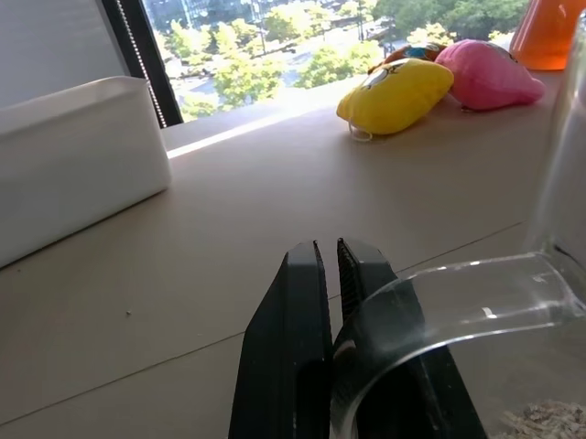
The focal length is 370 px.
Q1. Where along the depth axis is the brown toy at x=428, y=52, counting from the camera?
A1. 36.8cm

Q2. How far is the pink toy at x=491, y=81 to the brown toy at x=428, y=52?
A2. 8.0cm

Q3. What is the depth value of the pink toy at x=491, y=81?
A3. 31.5cm

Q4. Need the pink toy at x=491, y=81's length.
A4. 7.7cm

